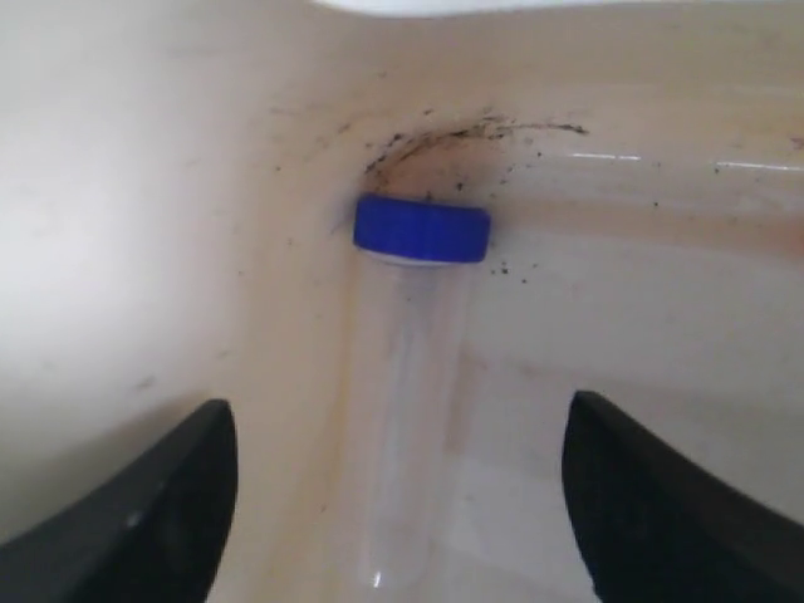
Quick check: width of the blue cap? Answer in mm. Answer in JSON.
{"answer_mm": 13}

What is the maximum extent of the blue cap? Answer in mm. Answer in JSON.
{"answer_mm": 33}

